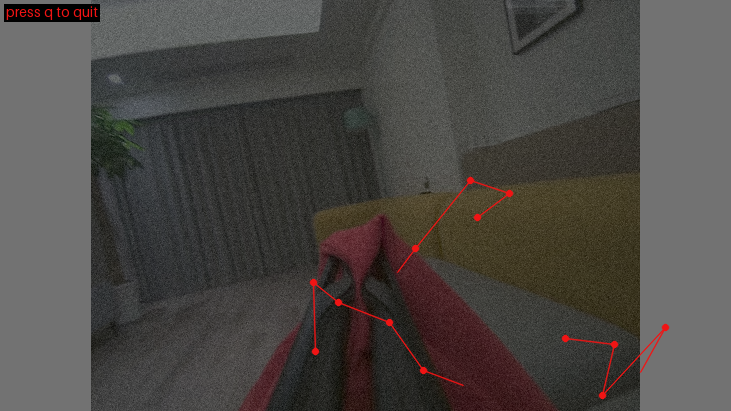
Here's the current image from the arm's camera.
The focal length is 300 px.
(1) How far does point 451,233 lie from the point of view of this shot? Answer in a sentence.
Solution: It's about 5.0 ft away.
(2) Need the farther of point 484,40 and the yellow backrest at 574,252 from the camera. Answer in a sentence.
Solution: My answer is point 484,40.
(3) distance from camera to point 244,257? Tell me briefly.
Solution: 11.1 ft, roughly.
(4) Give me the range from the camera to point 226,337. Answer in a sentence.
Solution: The camera is 6.0 ft from point 226,337.
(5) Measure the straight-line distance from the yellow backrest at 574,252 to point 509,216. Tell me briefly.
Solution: Somewhere around 0.9 ft.
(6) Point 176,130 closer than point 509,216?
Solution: Nope
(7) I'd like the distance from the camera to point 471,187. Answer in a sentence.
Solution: It's about 6.1 ft away.
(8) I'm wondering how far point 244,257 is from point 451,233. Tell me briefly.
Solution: About 8.7 ft, straight-line.
